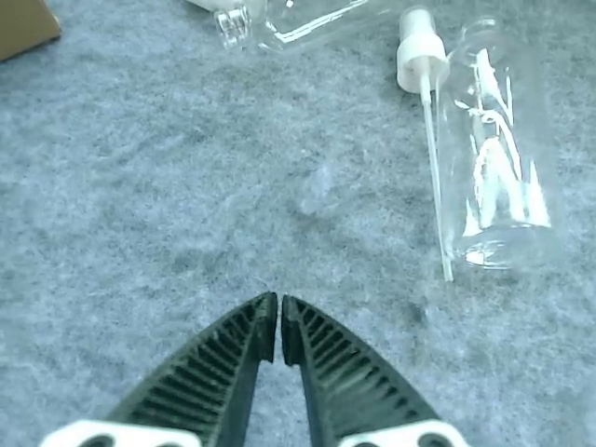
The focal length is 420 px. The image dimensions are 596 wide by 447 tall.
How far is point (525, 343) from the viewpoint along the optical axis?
157 millimetres

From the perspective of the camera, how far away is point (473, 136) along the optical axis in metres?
0.194

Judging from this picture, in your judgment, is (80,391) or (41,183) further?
(41,183)

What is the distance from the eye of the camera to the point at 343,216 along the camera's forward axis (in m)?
0.179

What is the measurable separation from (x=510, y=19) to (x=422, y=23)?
2.42 inches

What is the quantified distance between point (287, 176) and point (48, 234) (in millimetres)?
103

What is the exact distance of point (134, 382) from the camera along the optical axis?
15.2cm

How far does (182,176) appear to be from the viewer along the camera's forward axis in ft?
0.616

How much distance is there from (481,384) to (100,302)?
0.146 meters

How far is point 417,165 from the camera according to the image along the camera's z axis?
18.9cm

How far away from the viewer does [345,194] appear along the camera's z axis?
0.183 metres

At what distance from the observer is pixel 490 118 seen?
19.8cm

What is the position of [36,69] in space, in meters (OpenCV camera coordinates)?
(-0.139, -0.079, 0.214)

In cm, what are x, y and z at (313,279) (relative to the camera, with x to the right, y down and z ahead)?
(0.2, 2.2, 16.7)

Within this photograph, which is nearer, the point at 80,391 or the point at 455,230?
the point at 80,391

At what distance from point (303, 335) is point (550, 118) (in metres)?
0.167

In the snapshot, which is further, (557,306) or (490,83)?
(490,83)

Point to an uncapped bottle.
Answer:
(499,159)
